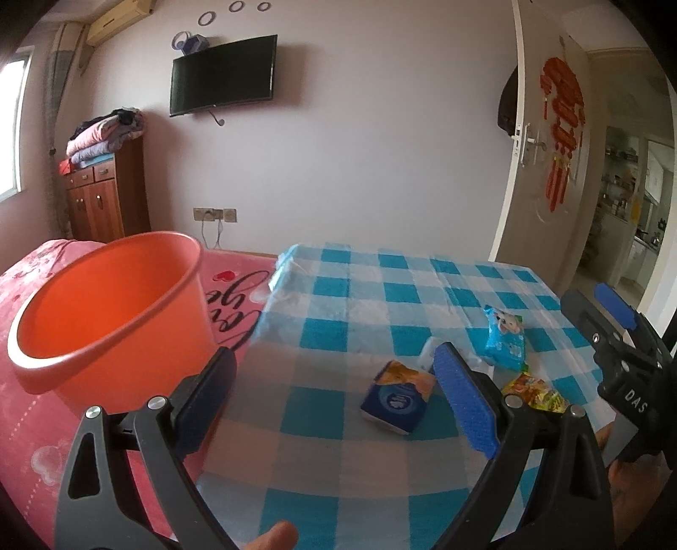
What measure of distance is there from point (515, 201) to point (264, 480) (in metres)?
1.334

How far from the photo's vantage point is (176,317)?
0.148m

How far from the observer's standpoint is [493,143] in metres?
1.195

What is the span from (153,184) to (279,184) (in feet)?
3.428

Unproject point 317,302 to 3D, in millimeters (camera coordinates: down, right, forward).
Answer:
(37, -25, 378)

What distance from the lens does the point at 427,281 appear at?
17.90 inches

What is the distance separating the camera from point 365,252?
543mm

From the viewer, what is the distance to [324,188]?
146.9 cm

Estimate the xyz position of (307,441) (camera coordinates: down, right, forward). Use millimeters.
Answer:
(145, -24, 196)

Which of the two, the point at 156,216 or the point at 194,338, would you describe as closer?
the point at 194,338

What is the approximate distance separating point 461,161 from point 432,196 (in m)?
0.290

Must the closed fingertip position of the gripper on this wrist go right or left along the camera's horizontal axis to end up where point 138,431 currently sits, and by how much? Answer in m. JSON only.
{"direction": "left", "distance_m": 0.055}

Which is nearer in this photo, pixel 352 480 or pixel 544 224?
pixel 352 480

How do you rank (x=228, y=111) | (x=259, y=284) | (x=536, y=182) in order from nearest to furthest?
1. (x=259, y=284)
2. (x=536, y=182)
3. (x=228, y=111)

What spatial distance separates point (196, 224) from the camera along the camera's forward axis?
1.655 metres

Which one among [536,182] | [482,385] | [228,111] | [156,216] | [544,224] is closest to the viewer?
[482,385]

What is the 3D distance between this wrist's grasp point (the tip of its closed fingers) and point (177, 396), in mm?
81

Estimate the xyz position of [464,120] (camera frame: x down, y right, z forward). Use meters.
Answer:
(-0.899, 0.746, 1.164)

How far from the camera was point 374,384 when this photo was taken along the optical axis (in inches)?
9.55

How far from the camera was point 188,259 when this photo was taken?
0.767ft

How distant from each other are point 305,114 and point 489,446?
155.9 centimetres

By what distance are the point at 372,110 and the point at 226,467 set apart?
5.047 ft

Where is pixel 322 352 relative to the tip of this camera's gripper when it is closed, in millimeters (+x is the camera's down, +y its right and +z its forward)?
(54, -15, 163)

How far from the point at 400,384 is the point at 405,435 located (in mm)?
54

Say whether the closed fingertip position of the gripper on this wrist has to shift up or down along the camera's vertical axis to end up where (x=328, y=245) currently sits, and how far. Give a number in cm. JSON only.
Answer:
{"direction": "up", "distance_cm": 10.3}

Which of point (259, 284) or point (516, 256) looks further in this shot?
point (516, 256)

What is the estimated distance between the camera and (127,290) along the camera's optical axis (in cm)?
24.2
